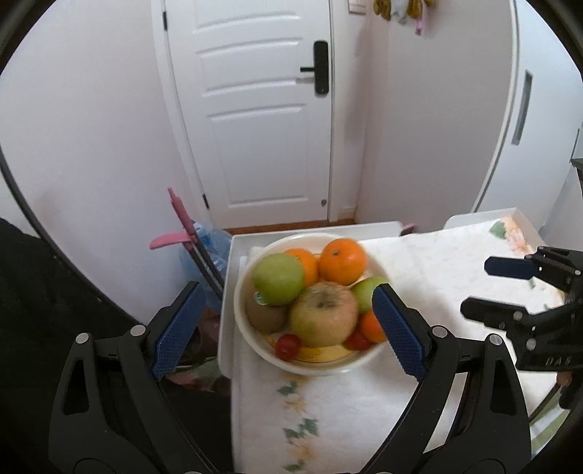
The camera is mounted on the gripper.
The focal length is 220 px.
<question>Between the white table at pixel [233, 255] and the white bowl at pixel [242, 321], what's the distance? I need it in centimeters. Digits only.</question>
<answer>10.3</answer>
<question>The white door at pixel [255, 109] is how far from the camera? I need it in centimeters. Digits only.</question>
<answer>96.9</answer>
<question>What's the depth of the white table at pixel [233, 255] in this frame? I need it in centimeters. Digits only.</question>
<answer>30.6</answer>
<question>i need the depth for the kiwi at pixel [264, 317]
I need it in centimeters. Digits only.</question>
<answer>23.1</answer>
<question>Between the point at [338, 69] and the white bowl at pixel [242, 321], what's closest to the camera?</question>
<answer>white bowl at pixel [242, 321]</answer>
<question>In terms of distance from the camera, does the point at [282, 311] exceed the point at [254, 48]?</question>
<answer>No</answer>
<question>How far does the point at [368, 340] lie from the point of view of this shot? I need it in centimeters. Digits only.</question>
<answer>19.9</answer>
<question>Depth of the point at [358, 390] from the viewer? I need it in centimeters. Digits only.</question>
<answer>18.9</answer>
